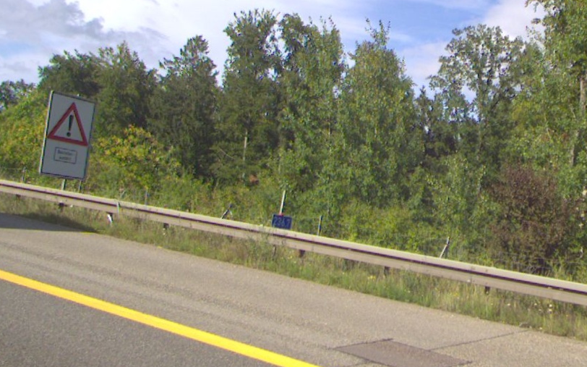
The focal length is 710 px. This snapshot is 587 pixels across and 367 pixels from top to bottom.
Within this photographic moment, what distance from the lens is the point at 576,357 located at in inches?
316

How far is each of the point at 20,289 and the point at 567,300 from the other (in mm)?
7177

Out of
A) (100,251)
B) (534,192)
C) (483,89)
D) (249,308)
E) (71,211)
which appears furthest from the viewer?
(483,89)

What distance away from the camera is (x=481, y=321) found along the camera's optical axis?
10.0 metres

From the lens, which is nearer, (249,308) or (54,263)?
(249,308)

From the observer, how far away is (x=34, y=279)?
945cm

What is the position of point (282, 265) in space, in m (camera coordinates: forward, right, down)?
(13.29, -0.17, 1.45)

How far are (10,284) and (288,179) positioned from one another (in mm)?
23297

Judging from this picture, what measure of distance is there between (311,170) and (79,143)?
11.6 m

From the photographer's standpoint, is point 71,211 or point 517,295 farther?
point 71,211

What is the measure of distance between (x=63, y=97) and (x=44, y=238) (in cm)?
564

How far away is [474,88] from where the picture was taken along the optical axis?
242ft

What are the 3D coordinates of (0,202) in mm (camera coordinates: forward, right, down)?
(20371, -7581, 488)

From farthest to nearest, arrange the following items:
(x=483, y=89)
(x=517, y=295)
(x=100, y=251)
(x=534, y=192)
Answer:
(x=483, y=89) → (x=534, y=192) → (x=100, y=251) → (x=517, y=295)

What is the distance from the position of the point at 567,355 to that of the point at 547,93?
48.0 feet

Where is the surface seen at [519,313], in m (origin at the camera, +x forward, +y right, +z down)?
(10.33, 3.40, 1.89)

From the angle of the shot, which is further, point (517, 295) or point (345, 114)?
point (345, 114)

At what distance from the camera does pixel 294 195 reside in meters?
30.0

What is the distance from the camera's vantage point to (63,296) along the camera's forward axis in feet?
28.1

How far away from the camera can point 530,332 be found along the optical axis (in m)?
9.40

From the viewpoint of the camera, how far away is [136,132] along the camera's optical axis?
37.2 m

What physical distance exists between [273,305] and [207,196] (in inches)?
848

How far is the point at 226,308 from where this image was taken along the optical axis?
29.1 feet
